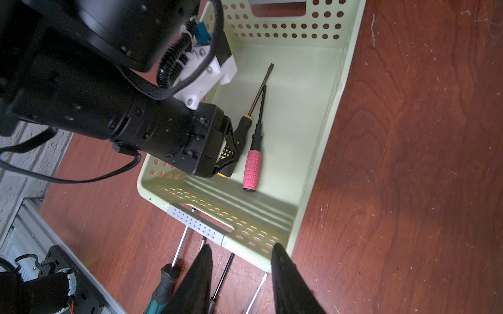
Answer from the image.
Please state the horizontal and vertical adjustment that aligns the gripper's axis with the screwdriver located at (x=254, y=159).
1.2 centimeters to the right, 3.1 centimeters down
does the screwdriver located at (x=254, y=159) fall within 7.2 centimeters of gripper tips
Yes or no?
no
